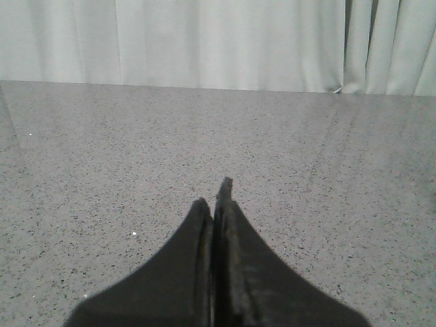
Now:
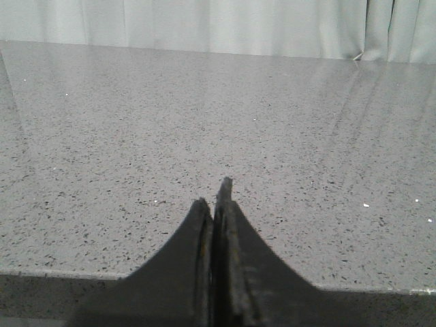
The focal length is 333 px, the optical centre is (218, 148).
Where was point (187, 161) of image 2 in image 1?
hidden
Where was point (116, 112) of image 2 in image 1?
[115, 172]
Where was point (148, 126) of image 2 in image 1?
[144, 187]
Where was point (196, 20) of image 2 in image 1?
[187, 59]
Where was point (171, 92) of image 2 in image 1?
[164, 144]
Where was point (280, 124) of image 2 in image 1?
[261, 180]
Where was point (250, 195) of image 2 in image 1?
hidden
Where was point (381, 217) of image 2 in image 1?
[339, 285]
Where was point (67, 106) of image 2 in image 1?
[72, 166]
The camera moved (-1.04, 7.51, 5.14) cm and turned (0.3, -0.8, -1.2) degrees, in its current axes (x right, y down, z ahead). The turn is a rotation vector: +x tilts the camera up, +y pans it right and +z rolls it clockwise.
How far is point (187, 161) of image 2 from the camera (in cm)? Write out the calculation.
Same point in image 1: hidden, so can't triangulate
Depth by eye ~ 30.7 cm
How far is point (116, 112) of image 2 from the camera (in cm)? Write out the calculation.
Same point in image 1: (115, 172)
Lens distortion: small
Corrected for the turn = (115, 172) rotated by (-0.3, 0.8, 1.2) degrees = (120, 172)
Disparity in y = 172 - 112 = 60 px
Pixels from centre = 172 - 148 = 24 px
Depth = (focal length * move down - pixels from centre * move ahead) / disparity = (333 * 7.51 - 24 * 5.14) / 60 = (2500.83 - 123.36) / 60 = 2377.47 / 60 = 39.6 cm
